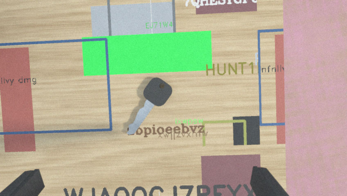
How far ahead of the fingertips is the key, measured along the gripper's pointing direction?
Roughly 6.0 cm.
